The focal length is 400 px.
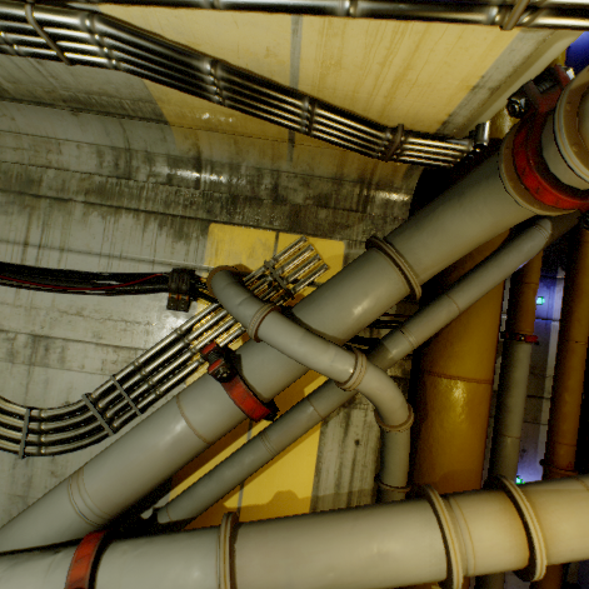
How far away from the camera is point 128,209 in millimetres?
3799

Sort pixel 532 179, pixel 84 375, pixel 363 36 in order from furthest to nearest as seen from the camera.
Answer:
pixel 84 375 > pixel 532 179 > pixel 363 36

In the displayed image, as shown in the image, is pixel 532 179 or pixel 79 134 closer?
pixel 532 179

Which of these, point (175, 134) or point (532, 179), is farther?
point (175, 134)

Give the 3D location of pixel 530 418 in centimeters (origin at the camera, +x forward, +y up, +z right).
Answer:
(427, -133, 253)

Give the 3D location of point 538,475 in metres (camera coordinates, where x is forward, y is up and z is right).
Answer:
(4.25, -1.93, 2.59)

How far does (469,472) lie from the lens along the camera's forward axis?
11.6ft

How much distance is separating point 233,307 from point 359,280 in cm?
100

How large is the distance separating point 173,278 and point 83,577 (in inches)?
88.9

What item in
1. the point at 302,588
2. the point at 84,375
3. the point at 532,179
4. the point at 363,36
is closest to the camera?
the point at 363,36

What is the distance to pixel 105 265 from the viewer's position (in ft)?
12.4

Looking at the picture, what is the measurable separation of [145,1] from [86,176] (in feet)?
7.83

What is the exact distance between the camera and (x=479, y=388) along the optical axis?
3570 millimetres

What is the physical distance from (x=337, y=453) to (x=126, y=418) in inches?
77.4

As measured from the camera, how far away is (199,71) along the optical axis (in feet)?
7.76

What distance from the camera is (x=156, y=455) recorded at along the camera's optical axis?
118 inches

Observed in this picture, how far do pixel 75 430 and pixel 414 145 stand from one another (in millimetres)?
3757

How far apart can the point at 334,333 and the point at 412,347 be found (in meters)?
0.80

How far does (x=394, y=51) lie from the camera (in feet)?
7.02

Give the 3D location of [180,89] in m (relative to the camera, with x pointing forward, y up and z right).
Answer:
(2.60, 1.32, -0.74)

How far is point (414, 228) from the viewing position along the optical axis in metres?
3.11

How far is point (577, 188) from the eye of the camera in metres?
2.17

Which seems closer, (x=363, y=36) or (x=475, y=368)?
(x=363, y=36)
